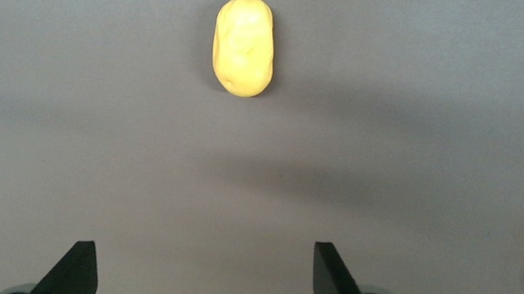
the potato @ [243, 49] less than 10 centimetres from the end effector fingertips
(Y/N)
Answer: N
